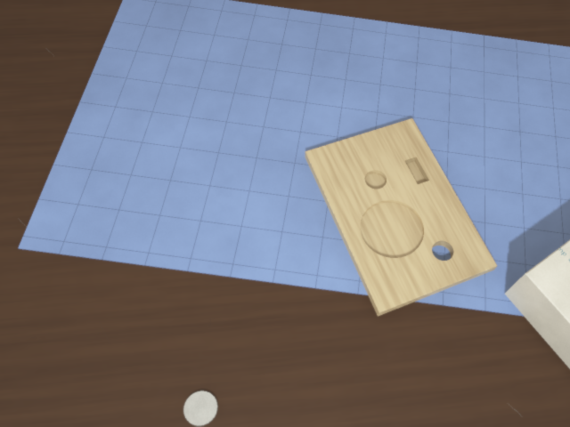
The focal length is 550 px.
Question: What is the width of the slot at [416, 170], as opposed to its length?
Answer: about 1cm

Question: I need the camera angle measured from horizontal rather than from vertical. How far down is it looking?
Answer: about 63°

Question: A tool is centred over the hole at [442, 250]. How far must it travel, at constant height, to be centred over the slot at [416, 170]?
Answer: about 7cm

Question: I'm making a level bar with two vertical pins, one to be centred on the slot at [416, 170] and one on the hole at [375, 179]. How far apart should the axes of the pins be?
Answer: about 4cm

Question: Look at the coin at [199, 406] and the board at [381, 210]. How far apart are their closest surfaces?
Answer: about 12cm

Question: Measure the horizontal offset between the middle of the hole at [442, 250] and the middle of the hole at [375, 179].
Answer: about 8cm

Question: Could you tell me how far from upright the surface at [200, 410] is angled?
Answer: about 90°

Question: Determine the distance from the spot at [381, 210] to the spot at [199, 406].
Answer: about 19cm

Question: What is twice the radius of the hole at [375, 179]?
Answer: about 2cm

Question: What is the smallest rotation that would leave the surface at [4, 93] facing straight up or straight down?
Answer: about 0°

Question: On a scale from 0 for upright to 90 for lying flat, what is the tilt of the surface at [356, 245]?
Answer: about 90°

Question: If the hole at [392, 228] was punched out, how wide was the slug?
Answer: about 5cm

